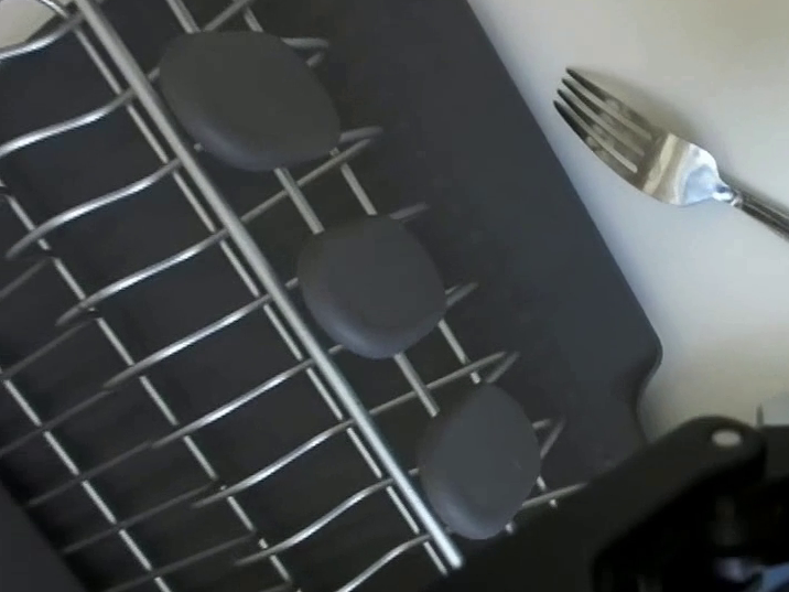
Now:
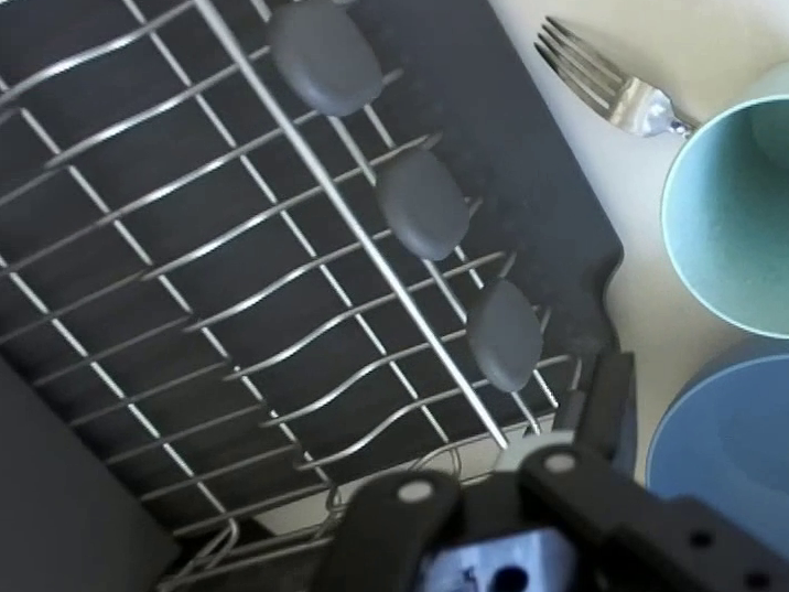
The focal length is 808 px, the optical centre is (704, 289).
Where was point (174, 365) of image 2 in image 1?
[164, 486]
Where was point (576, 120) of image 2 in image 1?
[604, 191]
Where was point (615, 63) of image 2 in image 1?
[647, 118]
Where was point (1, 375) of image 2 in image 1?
out of view
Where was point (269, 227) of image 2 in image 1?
[248, 325]
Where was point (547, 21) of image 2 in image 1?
[567, 74]
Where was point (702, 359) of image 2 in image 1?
hidden
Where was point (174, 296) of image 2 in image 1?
[156, 401]
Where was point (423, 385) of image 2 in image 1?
hidden
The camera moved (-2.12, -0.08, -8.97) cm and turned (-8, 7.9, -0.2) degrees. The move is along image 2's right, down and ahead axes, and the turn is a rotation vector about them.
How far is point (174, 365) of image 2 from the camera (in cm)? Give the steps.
Same point in image 1: (164, 486)
Lens distortion: small
Corrected for the turn = (164, 486) rotated by (8, -7.9, 0.2) degrees = (2, 382)
Disparity in x = 2 - 174 = -172 px
Pixels from centre = 2 - 704 = -702 px
Depth = (focal length × move right - pixels from centre × move ahead) / disparity = (808 × (-2.12) - (-702) × (-8.97)) / (-172) = (-1712.96 - 6296.94) / (-172) = -8009.9 / (-172) = 46.6 cm
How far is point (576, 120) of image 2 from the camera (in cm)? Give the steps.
Same point in image 1: (604, 191)
Lens distortion: small
Corrected for the turn = (604, 191) rotated by (8, -7.9, 0.2) degrees = (484, 69)
Disparity in x = 484 - 576 = -92 px
Pixels from centre = 484 - 704 = -220 px
Depth = (focal length × move right - pixels from centre × move ahead) / disparity = (808 × (-2.12) - (-220) × (-8.97)) / (-92) = (-1712.96 - 1973.4) / (-92) = -3686.36 / (-92) = 40.1 cm
